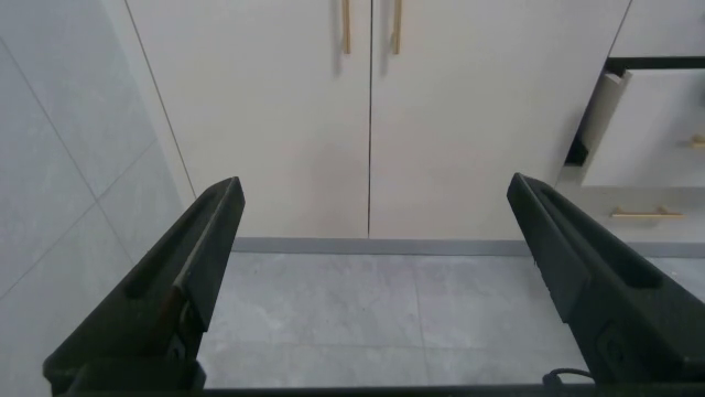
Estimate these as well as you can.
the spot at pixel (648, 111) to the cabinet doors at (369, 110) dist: 0.532 meters
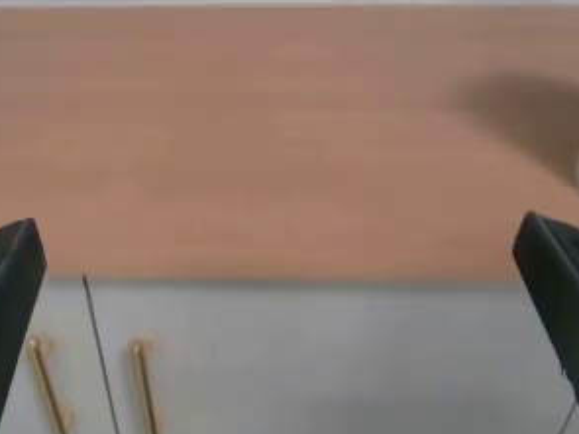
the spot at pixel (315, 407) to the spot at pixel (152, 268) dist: 0.209 meters
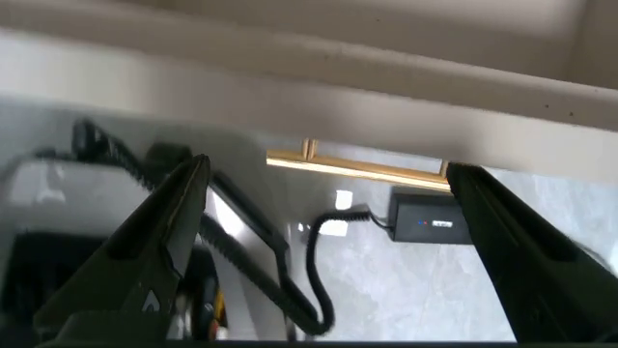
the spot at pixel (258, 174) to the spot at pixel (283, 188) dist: 0.057 meters
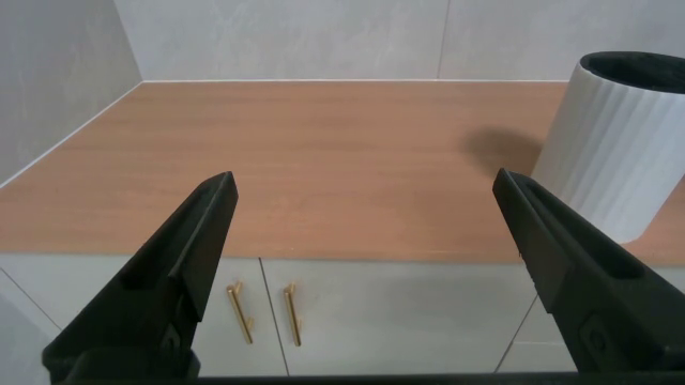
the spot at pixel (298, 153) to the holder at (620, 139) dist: 0.455 meters
